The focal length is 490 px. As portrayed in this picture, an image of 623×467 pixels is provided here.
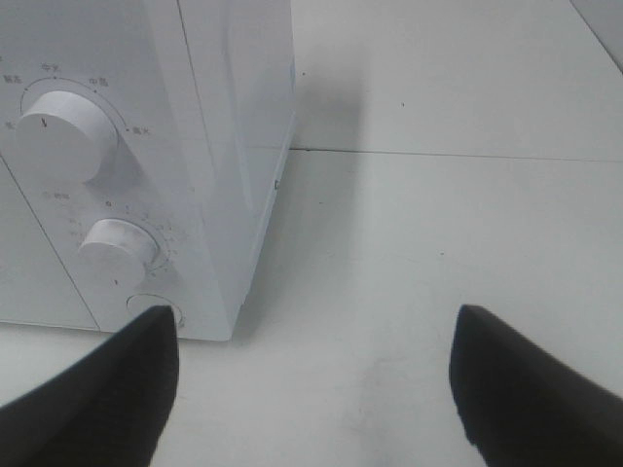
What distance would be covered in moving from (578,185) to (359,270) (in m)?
0.239

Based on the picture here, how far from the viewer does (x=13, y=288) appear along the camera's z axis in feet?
1.026

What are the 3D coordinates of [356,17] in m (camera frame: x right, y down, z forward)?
(0.075, -0.329, 0.815)

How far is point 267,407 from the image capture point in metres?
0.305

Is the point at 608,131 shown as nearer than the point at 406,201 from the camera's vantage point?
No

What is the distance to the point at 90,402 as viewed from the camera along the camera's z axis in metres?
0.076

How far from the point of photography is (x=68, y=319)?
0.329 meters

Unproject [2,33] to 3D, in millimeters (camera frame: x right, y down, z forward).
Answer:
(-123, -72, 195)

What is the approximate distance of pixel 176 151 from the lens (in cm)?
22.5

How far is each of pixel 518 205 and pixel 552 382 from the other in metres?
0.389

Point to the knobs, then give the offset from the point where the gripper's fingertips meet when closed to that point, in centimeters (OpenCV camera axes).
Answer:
(118, 248), offset (-9.8, -1.4, 12.6)

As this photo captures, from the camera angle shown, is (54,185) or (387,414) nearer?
(54,185)

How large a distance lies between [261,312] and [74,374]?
0.280m

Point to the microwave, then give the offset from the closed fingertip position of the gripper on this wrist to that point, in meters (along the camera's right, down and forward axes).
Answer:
(107,195), offset (-0.103, -0.041, 0.125)

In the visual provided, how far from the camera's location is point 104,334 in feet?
1.146

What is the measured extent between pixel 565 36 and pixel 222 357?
27.33 inches

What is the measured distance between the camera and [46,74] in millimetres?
205

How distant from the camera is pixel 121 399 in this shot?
0.088 m
